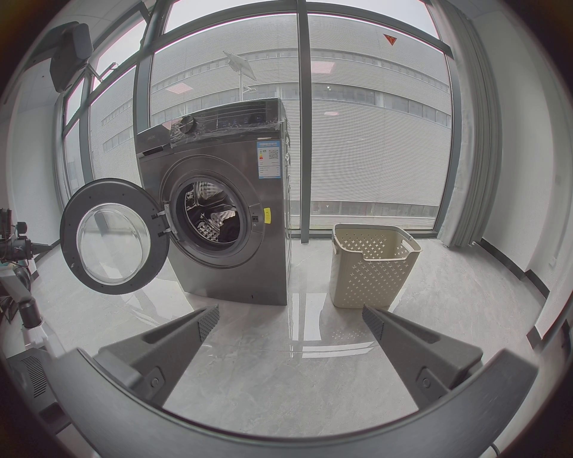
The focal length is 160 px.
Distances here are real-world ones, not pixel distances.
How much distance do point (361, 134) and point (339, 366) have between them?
52.58 inches

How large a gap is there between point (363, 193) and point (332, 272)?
0.75m

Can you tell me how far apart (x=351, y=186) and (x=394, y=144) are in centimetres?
49.2

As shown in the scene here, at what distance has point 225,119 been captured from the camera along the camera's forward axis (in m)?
0.38

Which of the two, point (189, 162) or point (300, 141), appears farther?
point (300, 141)

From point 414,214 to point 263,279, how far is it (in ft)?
4.81

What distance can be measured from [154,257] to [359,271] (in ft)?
2.75

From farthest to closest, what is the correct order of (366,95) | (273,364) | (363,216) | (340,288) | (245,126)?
(363,216), (366,95), (340,288), (273,364), (245,126)

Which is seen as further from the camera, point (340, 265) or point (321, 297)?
point (321, 297)

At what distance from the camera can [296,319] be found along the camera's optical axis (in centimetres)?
65.0

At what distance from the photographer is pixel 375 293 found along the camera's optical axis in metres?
0.62

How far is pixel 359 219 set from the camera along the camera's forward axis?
1.25 meters

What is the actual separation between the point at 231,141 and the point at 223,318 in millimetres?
741

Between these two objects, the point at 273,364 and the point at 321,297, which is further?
the point at 321,297

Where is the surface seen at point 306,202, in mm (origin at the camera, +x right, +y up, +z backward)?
(141, 194, -1132)

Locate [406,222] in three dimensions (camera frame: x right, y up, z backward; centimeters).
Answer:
(113.3, 5.5, -124.1)

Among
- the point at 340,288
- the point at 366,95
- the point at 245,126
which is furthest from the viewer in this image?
the point at 366,95

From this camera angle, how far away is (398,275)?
1.852 feet

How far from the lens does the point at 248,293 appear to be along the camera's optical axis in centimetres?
68.3

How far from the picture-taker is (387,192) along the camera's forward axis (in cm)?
112.1

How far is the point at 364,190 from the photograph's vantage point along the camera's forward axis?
112.6 cm

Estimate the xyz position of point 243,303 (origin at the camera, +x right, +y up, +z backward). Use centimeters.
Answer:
(-22.3, -38.5, -72.3)

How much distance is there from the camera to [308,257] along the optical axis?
109.0cm
